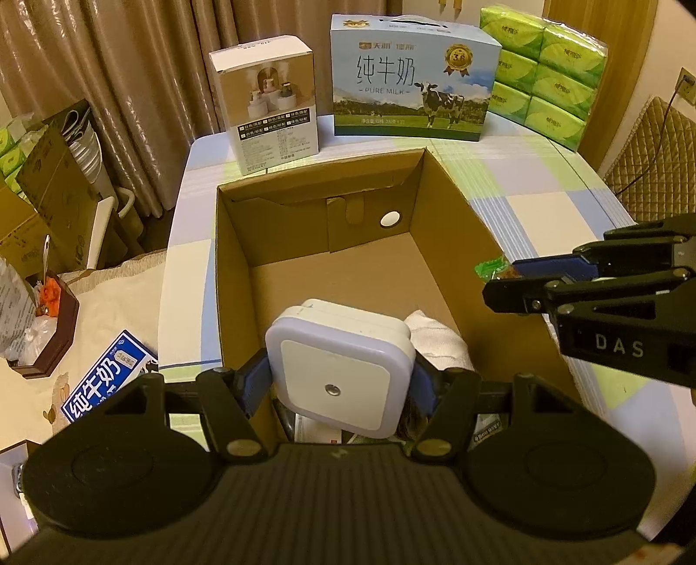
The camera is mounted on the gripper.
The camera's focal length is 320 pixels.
Tell me the distance between the camera and the spot at pixel (471, 416). Reply in plain English.
I'd say 71 mm.
Has the spot at pixel (485, 47) got more than 180 mm of space between it and the camera? Yes or no?
yes
Looking at this photo, what's the depth of the spot at pixel (564, 113)? Reply in plain English.
Estimated at 482 mm.
Work out how far the spot at pixel (485, 47) is from the spot at pixel (317, 355). Reply in plain English.
About 520 mm, straight-line.
Which one is farther, camera-wise: the spot at pixel (249, 34) or the spot at pixel (317, 355)? Reply in plain English.
The spot at pixel (249, 34) is further away.
The spot at pixel (440, 150) is how far from the camera? Reply in plain English.
Estimated at 514 mm.
Please tell me the depth of the spot at pixel (422, 300) as seen from the camera. Reply in plain English.
Roughly 351 mm.
